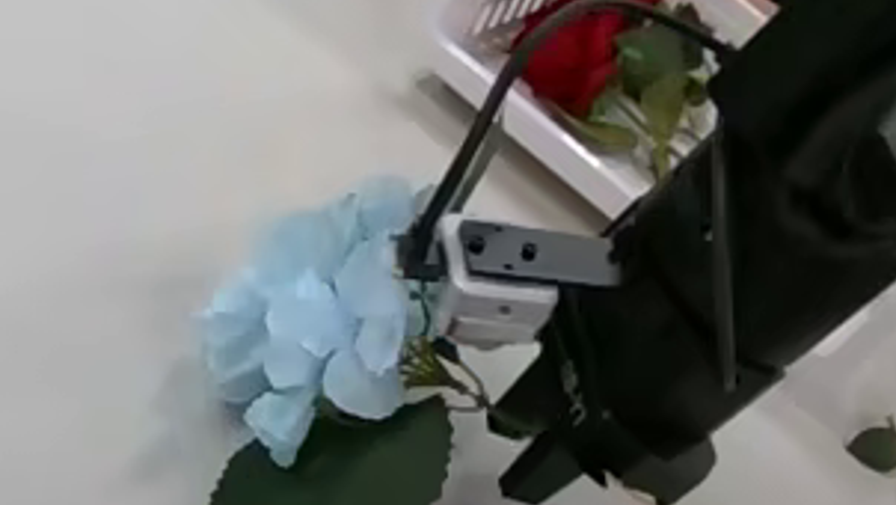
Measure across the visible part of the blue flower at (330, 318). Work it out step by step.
Actual size: about 8.5 cm
Edges: (282, 221), (381, 418)
Size in pixels = sqrt((381 - 282)^2 + (418 - 221)^2) = 220 px
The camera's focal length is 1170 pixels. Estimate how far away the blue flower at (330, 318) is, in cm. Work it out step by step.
Distance from the camera = focal length * actual size / size in pixels = 1170 * 8.5 / 220 = 45.2 cm
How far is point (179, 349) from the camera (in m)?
0.48
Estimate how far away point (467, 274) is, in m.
0.41
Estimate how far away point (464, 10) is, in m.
0.76
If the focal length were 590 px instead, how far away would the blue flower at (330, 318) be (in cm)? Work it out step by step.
Distance from the camera = focal length * actual size / size in pixels = 590 * 8.5 / 220 = 22.8 cm
